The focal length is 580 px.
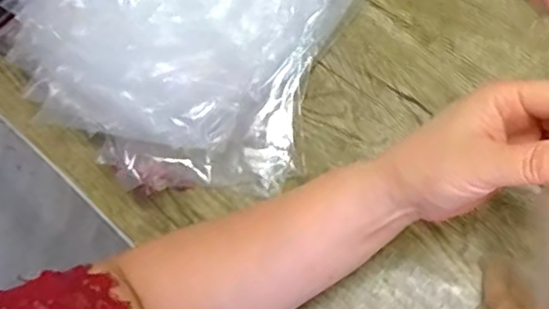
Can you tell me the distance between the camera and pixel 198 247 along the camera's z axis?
37.9 cm

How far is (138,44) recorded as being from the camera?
18.41 inches

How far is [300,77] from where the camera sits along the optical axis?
0.471 meters

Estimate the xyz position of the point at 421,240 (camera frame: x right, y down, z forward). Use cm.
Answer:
(11.0, 6.4, 42.7)

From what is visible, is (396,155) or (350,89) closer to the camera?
(396,155)

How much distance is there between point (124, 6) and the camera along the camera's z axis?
481 mm

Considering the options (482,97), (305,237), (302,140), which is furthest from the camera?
(302,140)

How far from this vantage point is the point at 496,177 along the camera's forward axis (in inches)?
11.07

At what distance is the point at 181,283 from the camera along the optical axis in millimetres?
376

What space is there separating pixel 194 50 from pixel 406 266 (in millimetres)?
233

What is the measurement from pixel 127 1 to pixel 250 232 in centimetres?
23.2

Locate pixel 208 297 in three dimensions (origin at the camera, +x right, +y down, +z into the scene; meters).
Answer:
(-0.037, 0.084, 0.370)

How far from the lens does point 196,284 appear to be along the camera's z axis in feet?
1.223

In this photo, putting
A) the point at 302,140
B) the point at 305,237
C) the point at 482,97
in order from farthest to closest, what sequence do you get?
the point at 302,140
the point at 305,237
the point at 482,97

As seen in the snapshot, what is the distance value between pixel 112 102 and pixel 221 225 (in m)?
0.144

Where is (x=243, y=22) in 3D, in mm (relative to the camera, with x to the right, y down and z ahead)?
(-24, -106, 466)

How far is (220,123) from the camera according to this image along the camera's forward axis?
1.479ft

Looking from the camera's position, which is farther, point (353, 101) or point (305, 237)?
point (353, 101)

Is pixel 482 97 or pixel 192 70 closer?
pixel 482 97

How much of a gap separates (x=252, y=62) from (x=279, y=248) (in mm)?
163

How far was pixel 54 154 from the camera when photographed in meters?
0.505

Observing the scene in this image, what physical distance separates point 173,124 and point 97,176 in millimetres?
87

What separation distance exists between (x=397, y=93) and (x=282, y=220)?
172mm
